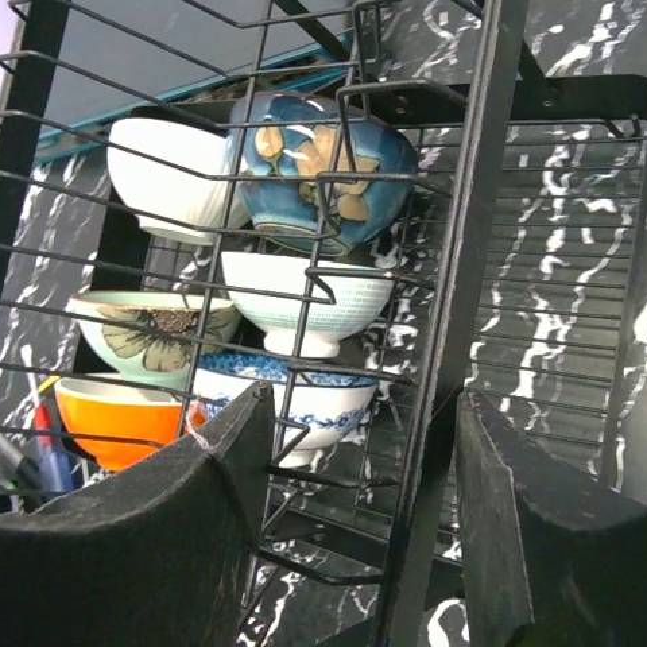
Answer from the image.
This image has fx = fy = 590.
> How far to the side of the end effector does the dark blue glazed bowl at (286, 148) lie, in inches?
2.0 inches left.
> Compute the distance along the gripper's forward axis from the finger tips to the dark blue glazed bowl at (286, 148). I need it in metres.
0.203 metres.
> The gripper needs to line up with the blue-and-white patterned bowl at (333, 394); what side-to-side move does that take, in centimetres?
2.7 centimetres left.
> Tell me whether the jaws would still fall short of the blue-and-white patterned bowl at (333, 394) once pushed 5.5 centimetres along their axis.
Yes.
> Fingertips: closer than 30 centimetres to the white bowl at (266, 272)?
Yes.
